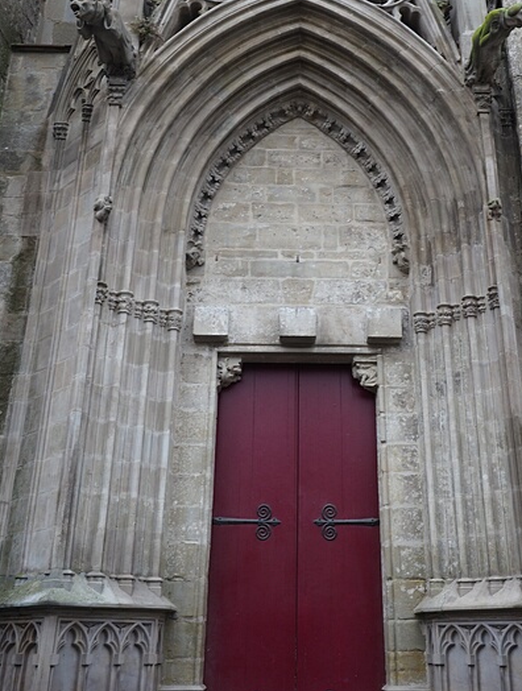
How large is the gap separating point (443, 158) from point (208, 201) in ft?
6.84

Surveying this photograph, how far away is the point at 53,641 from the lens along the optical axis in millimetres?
5485

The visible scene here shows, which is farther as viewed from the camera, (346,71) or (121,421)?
(346,71)

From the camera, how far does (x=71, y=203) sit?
7084 millimetres

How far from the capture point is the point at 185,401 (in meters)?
6.86

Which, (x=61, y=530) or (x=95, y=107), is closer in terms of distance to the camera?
(x=61, y=530)

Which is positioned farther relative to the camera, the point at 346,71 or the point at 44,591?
the point at 346,71

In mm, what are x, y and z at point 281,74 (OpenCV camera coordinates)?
(187, -2521, 7671)

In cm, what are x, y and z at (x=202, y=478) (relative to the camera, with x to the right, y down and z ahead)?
(-45, 102, 665)

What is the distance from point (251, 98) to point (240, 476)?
3.42 metres

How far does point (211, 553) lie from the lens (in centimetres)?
660

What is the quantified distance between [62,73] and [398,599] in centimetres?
542

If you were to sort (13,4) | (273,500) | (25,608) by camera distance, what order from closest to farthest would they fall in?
(25,608) → (273,500) → (13,4)

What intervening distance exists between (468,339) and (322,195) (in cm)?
198

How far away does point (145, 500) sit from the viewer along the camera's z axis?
6.31 meters

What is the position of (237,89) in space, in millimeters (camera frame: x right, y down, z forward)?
(-211, -2323, 7503)

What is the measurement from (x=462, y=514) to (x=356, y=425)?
3.93 feet

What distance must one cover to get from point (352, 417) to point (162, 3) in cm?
400

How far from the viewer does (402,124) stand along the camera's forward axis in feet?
23.8

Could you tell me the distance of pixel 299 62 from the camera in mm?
7652

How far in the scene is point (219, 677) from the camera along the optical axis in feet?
20.9

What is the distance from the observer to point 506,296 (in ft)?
20.4

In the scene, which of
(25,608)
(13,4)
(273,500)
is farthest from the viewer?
(13,4)
